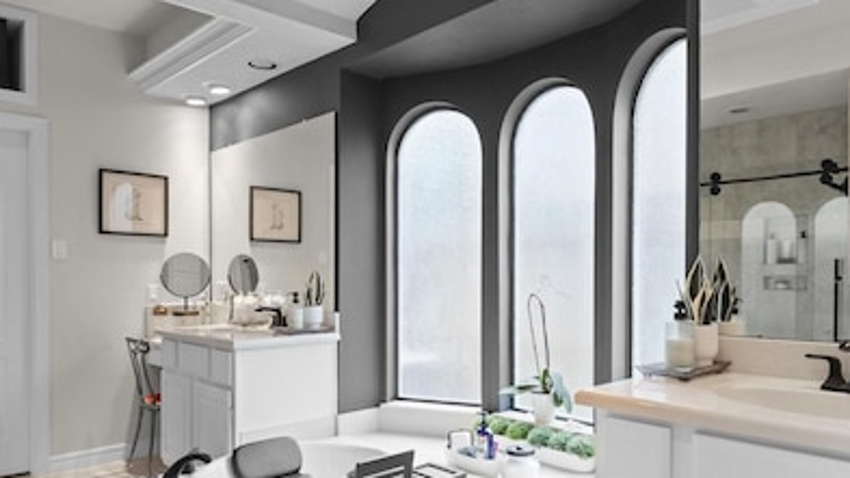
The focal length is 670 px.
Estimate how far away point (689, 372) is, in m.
1.956
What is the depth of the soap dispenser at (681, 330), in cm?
194.0
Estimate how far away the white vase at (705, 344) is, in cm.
199.0
